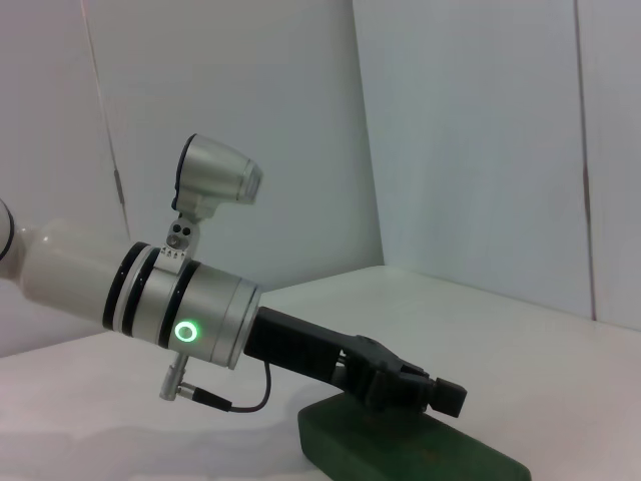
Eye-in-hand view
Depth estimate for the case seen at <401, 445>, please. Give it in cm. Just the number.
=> 37.6
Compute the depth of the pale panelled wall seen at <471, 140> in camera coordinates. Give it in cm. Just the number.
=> 69.8
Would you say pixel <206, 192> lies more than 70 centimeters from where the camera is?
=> No.
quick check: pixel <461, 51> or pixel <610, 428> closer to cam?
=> pixel <610, 428>
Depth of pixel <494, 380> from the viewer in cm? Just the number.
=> 52.1
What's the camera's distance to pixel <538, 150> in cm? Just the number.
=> 61.3
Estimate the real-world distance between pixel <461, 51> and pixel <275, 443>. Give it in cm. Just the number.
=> 46.3
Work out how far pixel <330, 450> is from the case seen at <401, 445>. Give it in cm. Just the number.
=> 5.0
